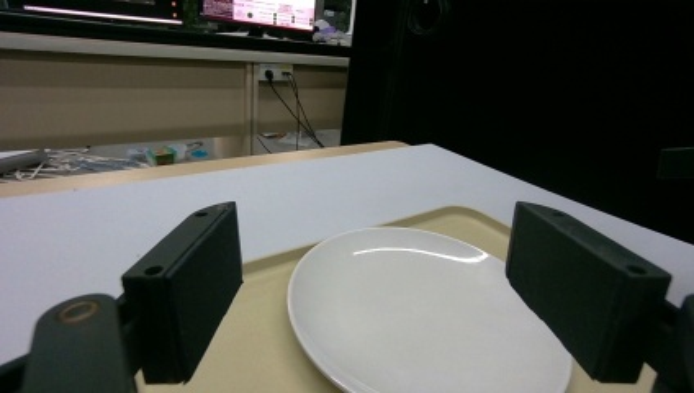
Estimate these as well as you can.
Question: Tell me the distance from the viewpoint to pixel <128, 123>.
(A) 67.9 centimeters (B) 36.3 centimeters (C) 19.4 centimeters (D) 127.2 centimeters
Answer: D

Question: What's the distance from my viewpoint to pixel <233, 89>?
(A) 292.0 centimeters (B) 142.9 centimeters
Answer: B

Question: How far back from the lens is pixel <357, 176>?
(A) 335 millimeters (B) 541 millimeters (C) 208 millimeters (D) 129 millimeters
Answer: B

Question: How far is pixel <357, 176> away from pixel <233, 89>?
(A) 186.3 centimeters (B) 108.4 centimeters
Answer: B

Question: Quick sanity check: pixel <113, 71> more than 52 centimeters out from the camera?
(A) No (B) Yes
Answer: B

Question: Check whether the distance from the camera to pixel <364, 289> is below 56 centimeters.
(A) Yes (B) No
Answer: A

